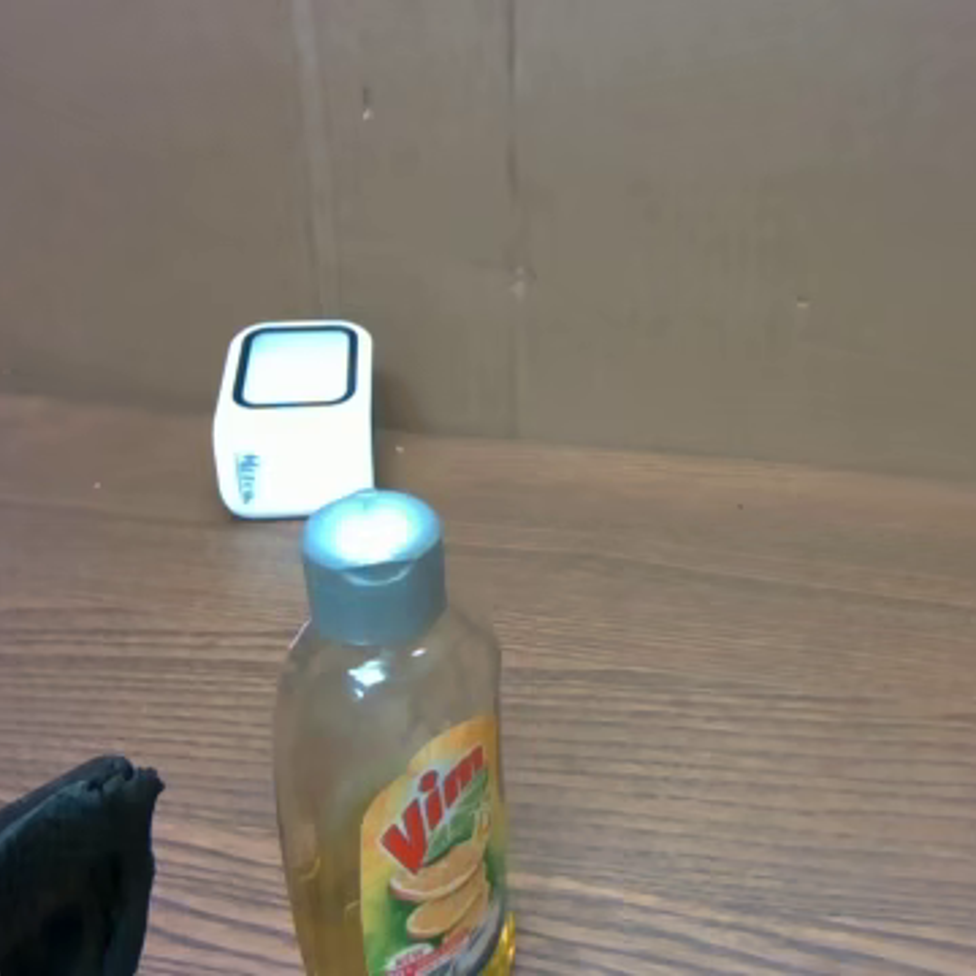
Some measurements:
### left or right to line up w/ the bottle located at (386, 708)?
left

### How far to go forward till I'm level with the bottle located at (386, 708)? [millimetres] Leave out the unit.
86

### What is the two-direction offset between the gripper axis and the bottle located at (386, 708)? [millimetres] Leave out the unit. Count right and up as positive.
(-52, -57)

